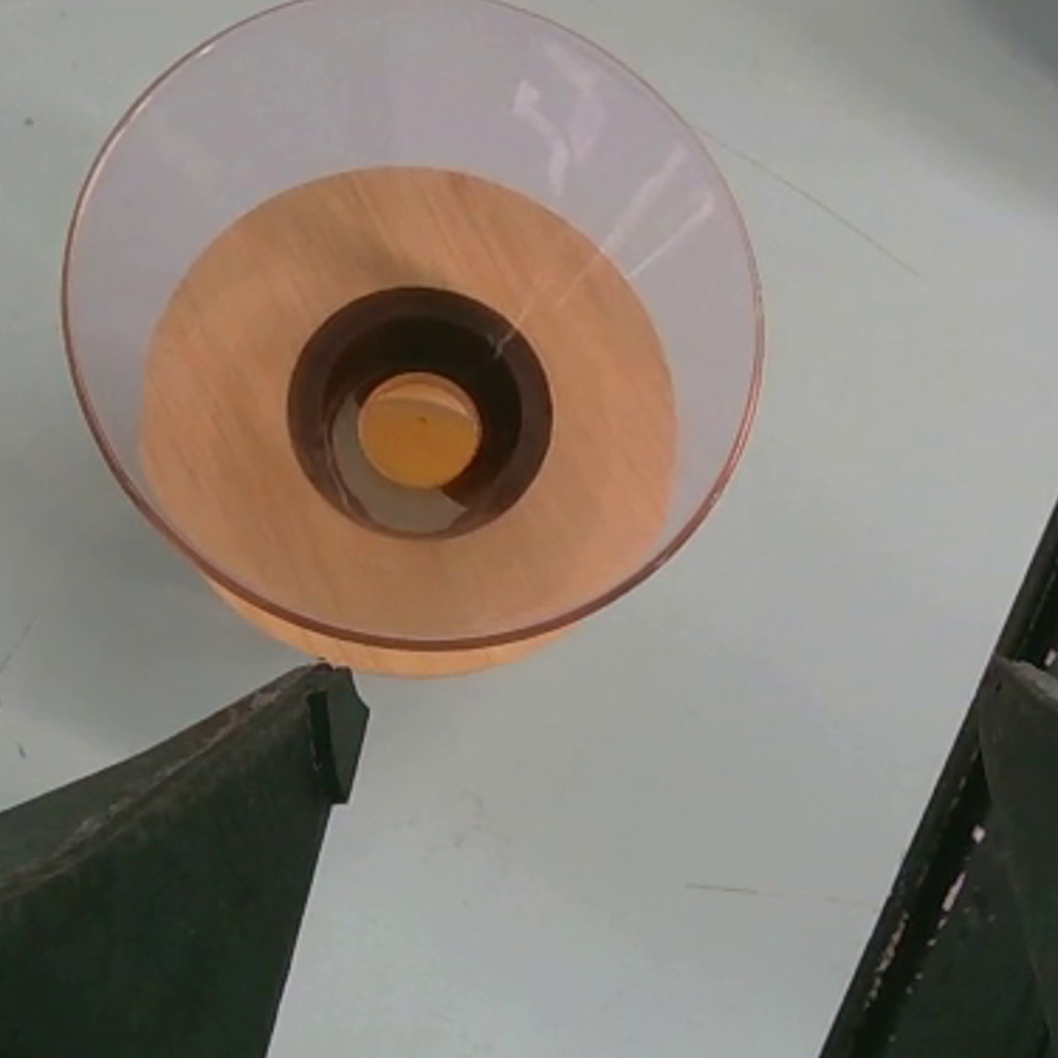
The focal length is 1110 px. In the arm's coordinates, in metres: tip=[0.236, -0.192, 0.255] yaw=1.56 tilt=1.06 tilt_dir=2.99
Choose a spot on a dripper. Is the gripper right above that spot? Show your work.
Dripper: pixel (421, 356)
Where the gripper would land: (503, 720)
Offset right in the picture ~ -0.033 m
Offset up in the picture ~ 0.085 m
Picture right, in the arm's axes = (cos(yaw), sin(yaw)) = (cos(1.56), sin(1.56)) = (0.011, 1.000)
Picture up, in the arm's axes = (-sin(yaw), cos(yaw)) = (-1.000, 0.011)
Move = offset right * picture right + offset up * picture up = -0.033 * (0.011, 1.000) + 0.085 * (-1.000, 0.011) = (-0.085, -0.032) m
Target = tip + move = (0.236, -0.192) + (-0.085, -0.032) = (0.151, -0.224) m
Distance to move = sqrt((-0.085)**2 + (-0.032)**2) = 0.091 m
Lined up (within 0.02 m)? 0.091 >= 0.02, so no
